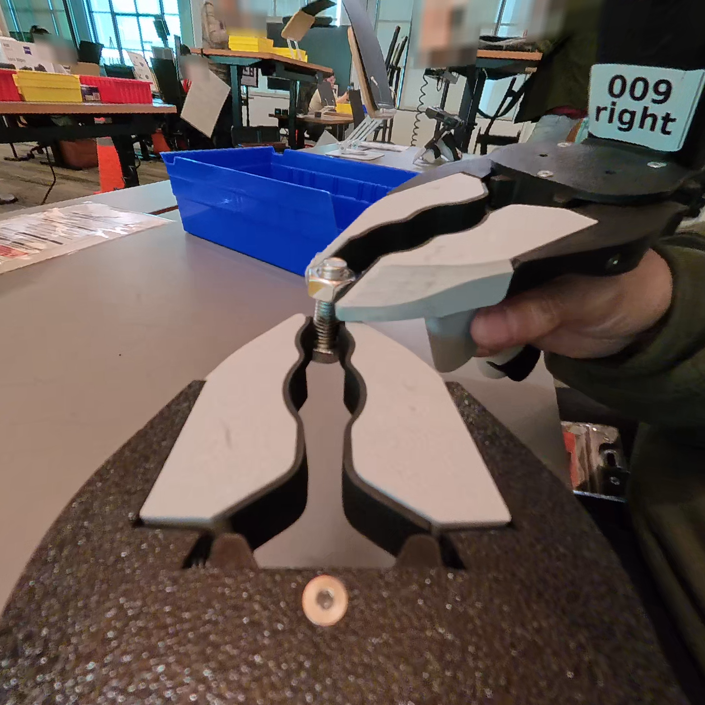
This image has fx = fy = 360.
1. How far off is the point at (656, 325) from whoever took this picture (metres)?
0.177 metres
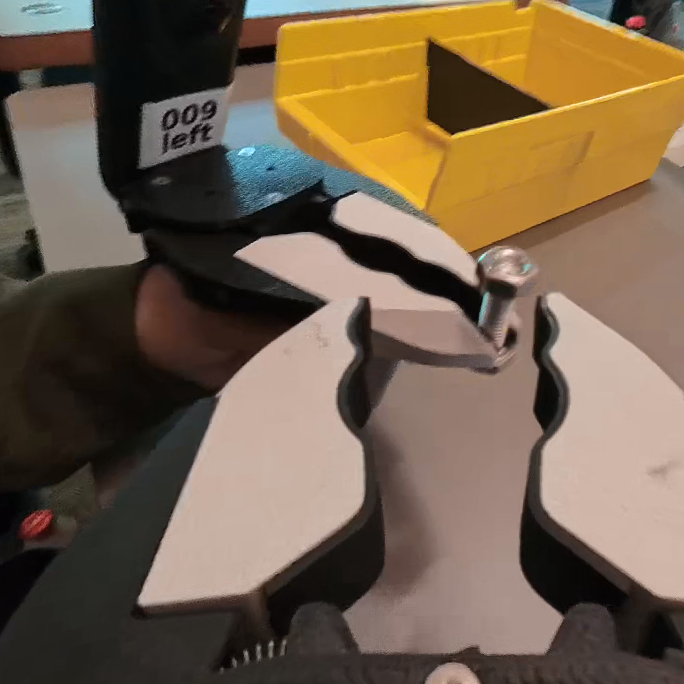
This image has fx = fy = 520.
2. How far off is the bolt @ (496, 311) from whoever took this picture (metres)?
0.156 metres
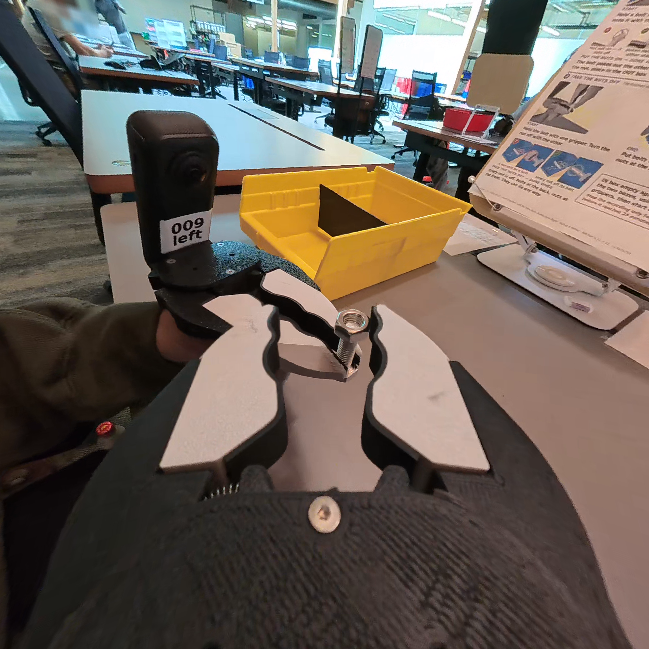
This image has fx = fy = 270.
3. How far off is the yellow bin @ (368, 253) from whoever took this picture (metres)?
0.343 metres
